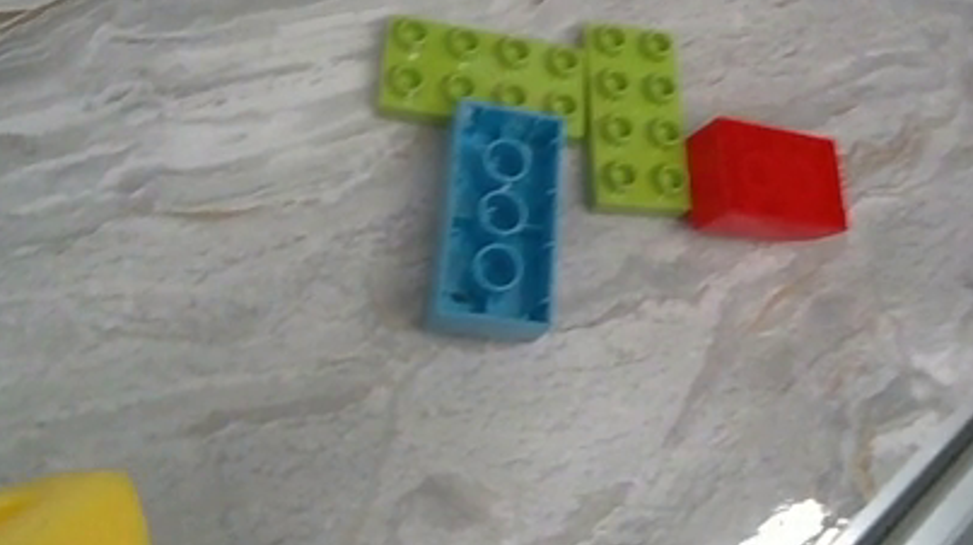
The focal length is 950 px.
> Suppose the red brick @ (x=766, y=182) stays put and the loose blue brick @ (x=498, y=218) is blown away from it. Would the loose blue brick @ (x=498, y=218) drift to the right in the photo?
no
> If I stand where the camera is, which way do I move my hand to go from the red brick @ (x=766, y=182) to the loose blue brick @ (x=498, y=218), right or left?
left
